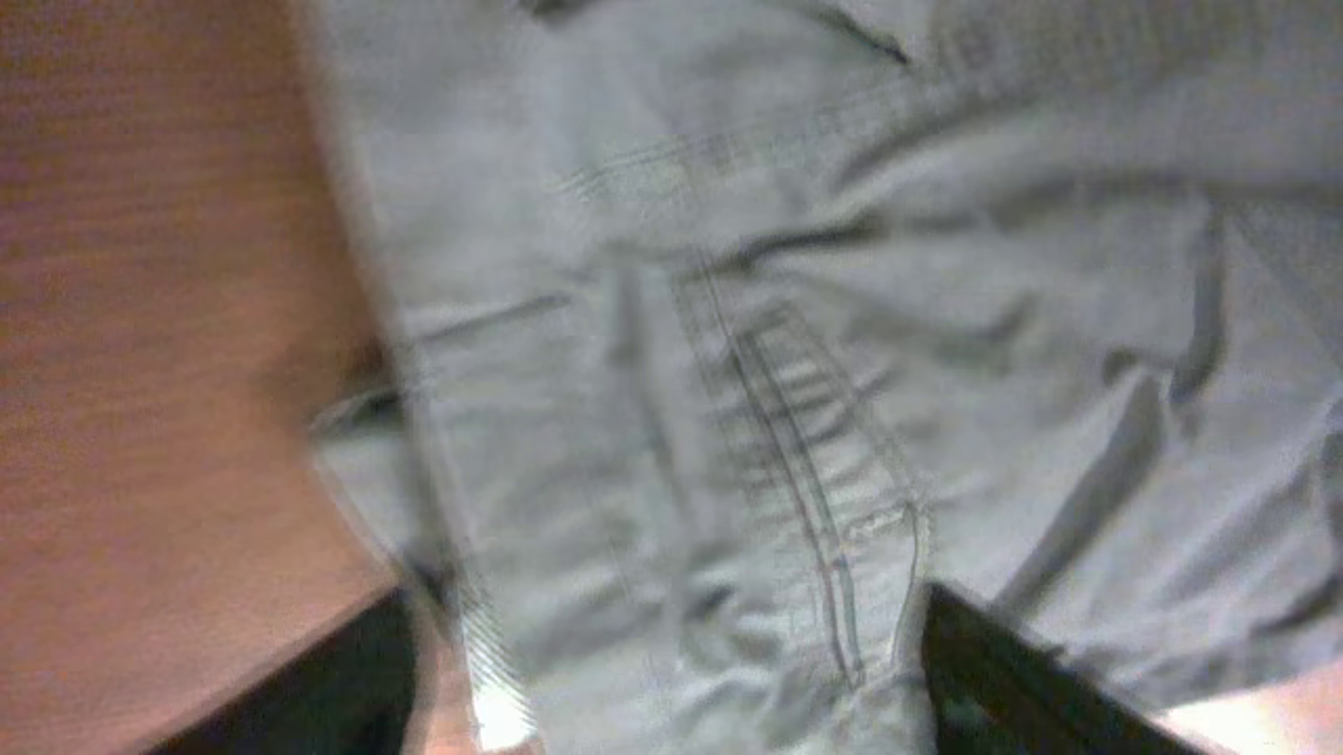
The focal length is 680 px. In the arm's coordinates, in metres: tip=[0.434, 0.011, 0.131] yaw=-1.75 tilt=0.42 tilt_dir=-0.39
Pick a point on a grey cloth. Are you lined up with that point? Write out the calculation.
Grey cloth: at (855, 324)
Where the gripper would land: (632, 458)
Offset right in the image ≈ 0.080 m
Offset up in the image ≈ 0.048 m
Image right, in the arm's axes = (cos(yaw), sin(yaw)) = (cos(-1.75), sin(-1.75)) = (-0.178, -0.984)
Image up, in the arm's axes = (-sin(yaw), cos(yaw)) = (0.984, -0.178)
Move = offset right × image right + offset up × image up = 0.080 × (-0.178, -0.984) + 0.048 × (0.984, -0.178) = (0.033, -0.087) m
Goal = tip + move = (0.434, 0.011) + (0.033, -0.087) = (0.467, -0.076) m
Length of the move = √(0.033² + (-0.087)²) = 0.093 m
Lined up (within 0.02 m)? 0.093 ≥ 0.02, so no
